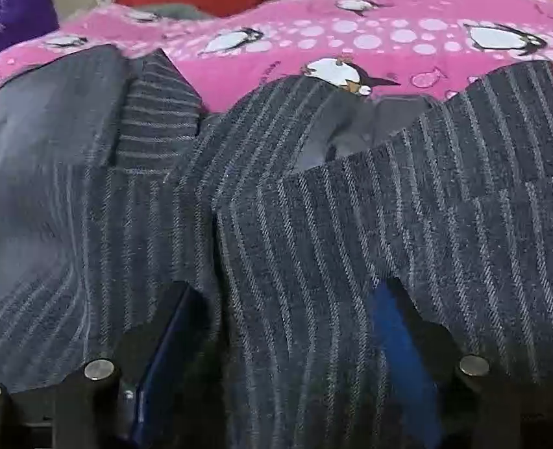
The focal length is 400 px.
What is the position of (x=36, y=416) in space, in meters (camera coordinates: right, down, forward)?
(-0.046, 0.038, 0.061)

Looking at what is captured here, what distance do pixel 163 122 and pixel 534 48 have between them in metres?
0.20

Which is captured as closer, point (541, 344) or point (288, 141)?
point (541, 344)

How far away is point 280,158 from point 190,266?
0.161 feet

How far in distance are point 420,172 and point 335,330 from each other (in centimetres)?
5.3

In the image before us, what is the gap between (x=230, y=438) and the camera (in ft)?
0.33

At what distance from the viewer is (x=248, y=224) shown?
4.90 inches

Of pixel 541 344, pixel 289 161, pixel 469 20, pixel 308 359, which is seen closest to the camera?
pixel 541 344

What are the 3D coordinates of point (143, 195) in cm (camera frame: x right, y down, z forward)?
(-4.6, -0.9, 13.2)

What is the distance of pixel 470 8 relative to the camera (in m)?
0.23

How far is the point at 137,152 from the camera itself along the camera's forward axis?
0.529ft

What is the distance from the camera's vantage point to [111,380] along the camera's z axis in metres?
0.07

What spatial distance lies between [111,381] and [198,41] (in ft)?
0.96

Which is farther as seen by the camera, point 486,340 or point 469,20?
point 469,20

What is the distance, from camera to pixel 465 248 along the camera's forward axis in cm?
10.1

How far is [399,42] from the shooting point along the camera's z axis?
209mm

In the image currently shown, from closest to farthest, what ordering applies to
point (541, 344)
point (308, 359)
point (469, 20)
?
1. point (541, 344)
2. point (308, 359)
3. point (469, 20)

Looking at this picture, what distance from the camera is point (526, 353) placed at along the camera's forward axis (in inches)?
3.30

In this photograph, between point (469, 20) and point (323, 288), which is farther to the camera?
point (469, 20)

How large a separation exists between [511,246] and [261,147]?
0.304ft

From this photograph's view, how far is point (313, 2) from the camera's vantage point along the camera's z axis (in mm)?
315

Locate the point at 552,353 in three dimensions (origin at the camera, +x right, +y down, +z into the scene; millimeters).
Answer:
(70, 35, 81)

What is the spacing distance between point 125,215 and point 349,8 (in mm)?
251
